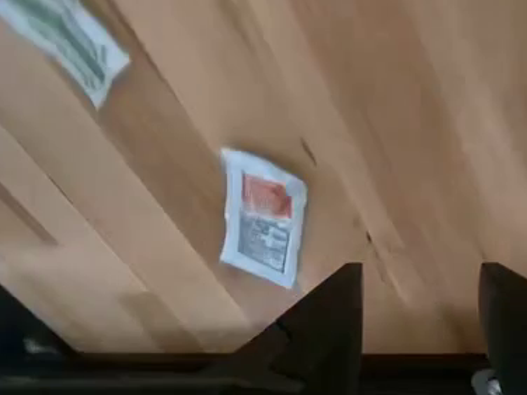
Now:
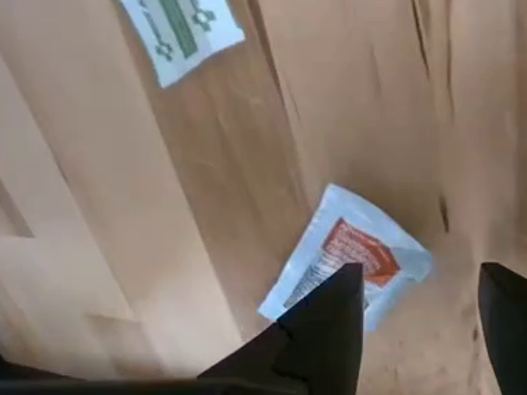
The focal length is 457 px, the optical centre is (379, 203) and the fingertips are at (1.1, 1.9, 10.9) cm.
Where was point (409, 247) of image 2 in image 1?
[292, 181]
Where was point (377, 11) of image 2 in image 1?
[202, 14]
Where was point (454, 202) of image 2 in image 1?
[309, 139]
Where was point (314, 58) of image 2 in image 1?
[181, 57]
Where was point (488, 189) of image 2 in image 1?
[325, 124]
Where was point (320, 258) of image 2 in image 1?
[244, 207]
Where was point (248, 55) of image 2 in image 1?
[139, 68]
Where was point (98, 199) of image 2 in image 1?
[90, 203]
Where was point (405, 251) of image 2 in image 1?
[291, 185]
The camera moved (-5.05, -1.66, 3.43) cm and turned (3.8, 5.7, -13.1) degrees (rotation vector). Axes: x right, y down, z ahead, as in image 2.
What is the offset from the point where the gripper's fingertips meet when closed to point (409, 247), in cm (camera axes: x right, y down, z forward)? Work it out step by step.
In image 1: (292, 181)
Lens distortion: small
Without the rotation = (292, 181) rotated by (-3.8, -5.7, 13.1) degrees = (248, 186)
Parallax in x = 248 - 409 = -161 px
Pixels from centre = 248 - 379 = -131 px
Depth = (focal length × move right - pixels from centre × move ahead) / parallax = (457 × (-5.05) - (-131) × 3.43) / (-161) = (-2307.85 - (-449.33)) / (-161) = -1858.52 / (-161) = 11.5 cm
Right of the camera = (x - centre x) × depth / focal length = (409 - 379) × 11.5 / 457 = 0.8 cm
Down from the camera = (y - centre y) × depth / focal length = (247 - 203) × 11.5 / 457 = 1.1 cm
Offset = (right, down, depth) - fingertips = (0.8, 1.1, 11.5) - (1.1, 1.9, 10.9) = (-0.3, -0.8, 0.6) cm
Between the fingers? maybe
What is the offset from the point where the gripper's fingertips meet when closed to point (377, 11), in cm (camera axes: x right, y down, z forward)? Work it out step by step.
In image 1: (202, 14)
Lens distortion: small
Without the rotation = (202, 14) rotated by (-3.8, -5.7, 13.1) degrees = (199, 1)
Parallax in x = 199 - 377 = -178 px
Pixels from centre = 199 - 379 = -180 px
Depth = (focal length × move right - pixels from centre × move ahead) / parallax = (457 × (-5.05) - (-180) × 3.43) / (-178) = (-2307.85 - (-617.4)) / (-178) = -1690.45 / (-178) = 9.5 cm
Right of the camera = (x - centre x) × depth / focal length = (377 - 379) × 9.5 / 457 = 0.0 cm
Down from the camera = (y - centre y) × depth / focal length = (11 - 203) × 9.5 / 457 = -4.0 cm
Offset = (right, down, depth) - fingertips = (0.0, -4.0, 9.5) - (1.1, 1.9, 10.9) = (-1.1, -5.9, -1.4) cm
Between the fingers? no
